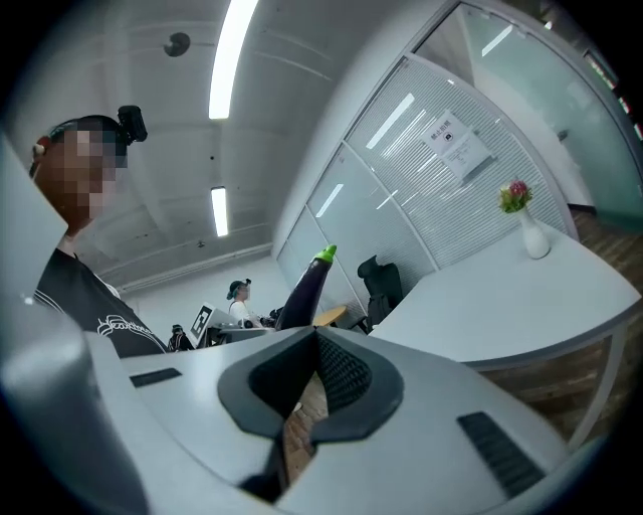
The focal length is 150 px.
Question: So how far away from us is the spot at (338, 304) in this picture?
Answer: 2454 millimeters

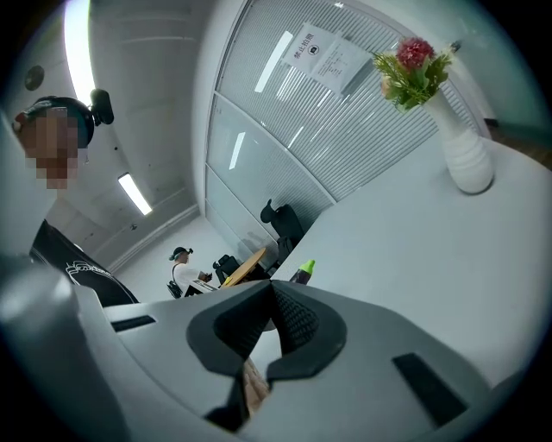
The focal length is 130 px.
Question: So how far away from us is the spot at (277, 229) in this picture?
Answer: 1469 millimeters

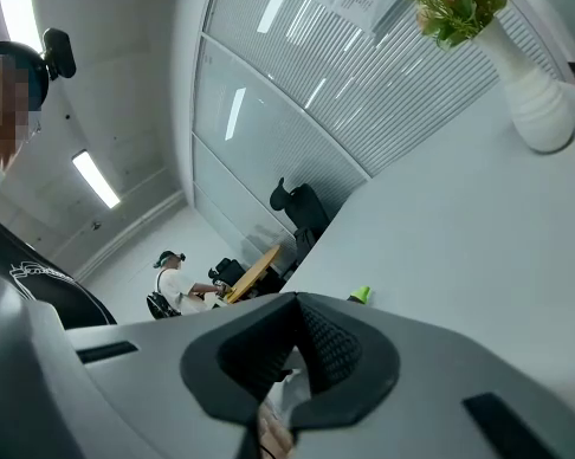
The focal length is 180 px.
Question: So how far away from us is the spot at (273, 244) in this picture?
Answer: 2408 millimeters

